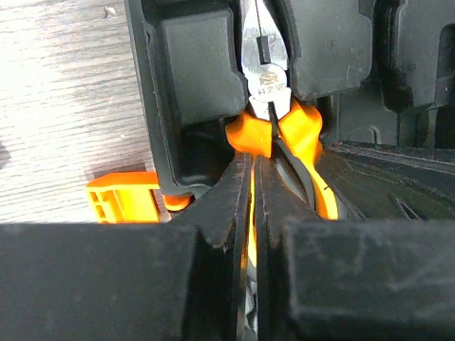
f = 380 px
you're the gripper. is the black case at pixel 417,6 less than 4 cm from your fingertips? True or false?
False
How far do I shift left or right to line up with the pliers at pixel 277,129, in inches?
Right 0.4 in
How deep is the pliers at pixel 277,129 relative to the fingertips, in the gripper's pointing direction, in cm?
1.2 cm
